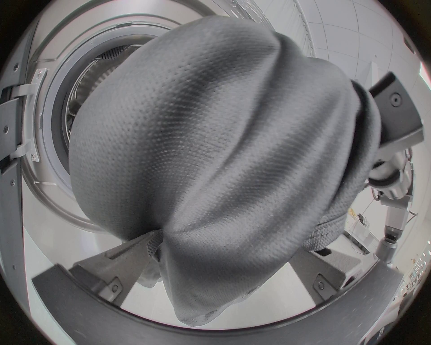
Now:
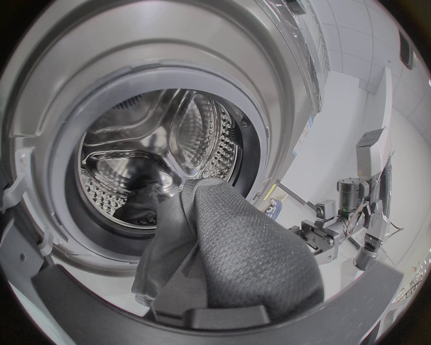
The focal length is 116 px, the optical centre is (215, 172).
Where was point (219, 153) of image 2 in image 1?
hidden
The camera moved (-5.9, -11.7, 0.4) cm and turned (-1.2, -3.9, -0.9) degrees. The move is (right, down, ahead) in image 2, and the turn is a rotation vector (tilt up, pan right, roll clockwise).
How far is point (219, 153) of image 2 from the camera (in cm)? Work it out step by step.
Match in image 1: hidden, so can't triangulate
Estimated depth: about 48.3 cm
